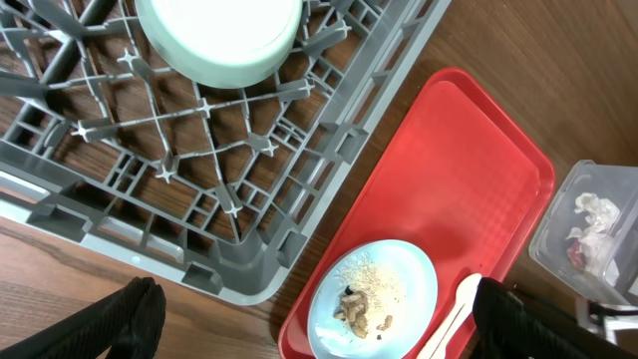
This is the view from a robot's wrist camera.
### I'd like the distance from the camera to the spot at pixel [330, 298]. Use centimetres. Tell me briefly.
Depth: 38.5 centimetres.

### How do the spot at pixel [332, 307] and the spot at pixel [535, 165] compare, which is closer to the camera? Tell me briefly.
That's the spot at pixel [332, 307].

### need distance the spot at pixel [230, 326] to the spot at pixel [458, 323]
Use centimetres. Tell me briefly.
The distance is about 33.4 centimetres.

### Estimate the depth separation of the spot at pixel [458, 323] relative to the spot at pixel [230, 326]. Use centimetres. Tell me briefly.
My estimate is 12.6 centimetres.

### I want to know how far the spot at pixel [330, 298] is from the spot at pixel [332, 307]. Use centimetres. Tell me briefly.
Just about 1.2 centimetres.

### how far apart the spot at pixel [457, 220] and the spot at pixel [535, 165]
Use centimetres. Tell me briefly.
Around 15.8 centimetres, point to point.

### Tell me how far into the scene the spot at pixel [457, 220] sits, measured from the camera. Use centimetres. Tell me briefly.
44.6 centimetres from the camera.

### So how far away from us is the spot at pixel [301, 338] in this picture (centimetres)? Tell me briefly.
38.9 centimetres or so.

